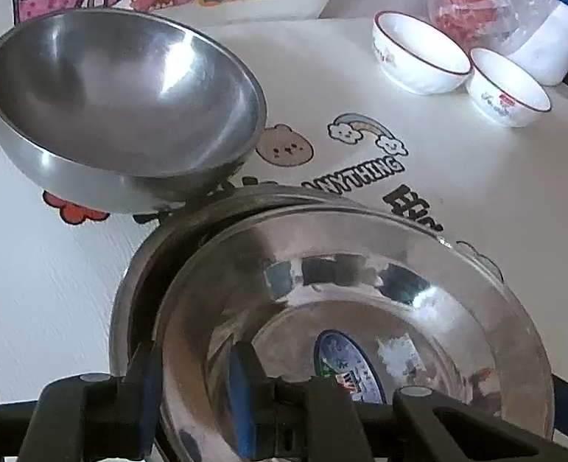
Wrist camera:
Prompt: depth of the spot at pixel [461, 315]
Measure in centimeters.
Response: 21.2 centimeters

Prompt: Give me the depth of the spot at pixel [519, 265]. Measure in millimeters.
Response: 328 millimeters

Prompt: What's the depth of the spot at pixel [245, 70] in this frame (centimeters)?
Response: 25.8 centimeters

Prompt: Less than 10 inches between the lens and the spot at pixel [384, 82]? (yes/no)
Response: No

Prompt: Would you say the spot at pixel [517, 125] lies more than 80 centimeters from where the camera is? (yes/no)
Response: No

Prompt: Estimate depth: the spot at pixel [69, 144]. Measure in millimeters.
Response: 220 millimeters

